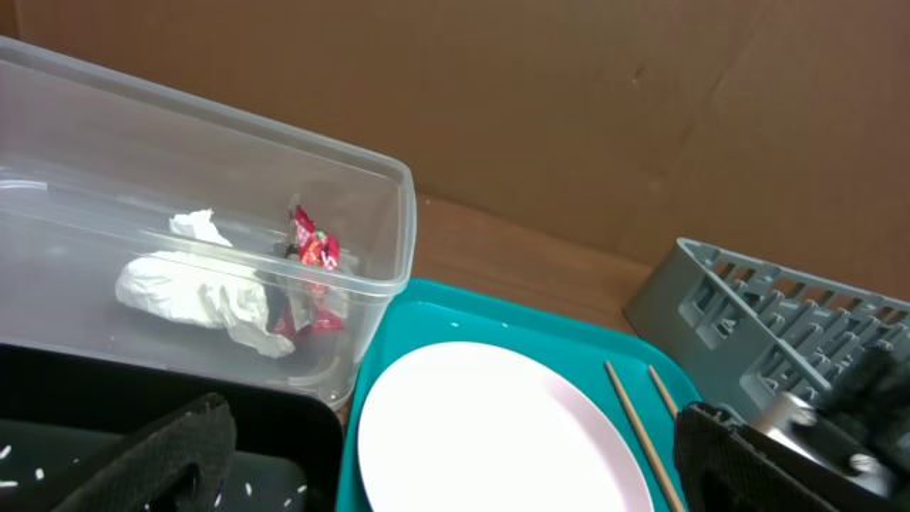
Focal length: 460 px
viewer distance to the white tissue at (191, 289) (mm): 280
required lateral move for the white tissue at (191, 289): left
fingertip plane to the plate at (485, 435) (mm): 148
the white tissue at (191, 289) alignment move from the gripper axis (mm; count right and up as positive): -161, -68
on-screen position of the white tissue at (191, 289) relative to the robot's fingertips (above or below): above
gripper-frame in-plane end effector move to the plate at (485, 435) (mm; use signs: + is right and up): 19, -165
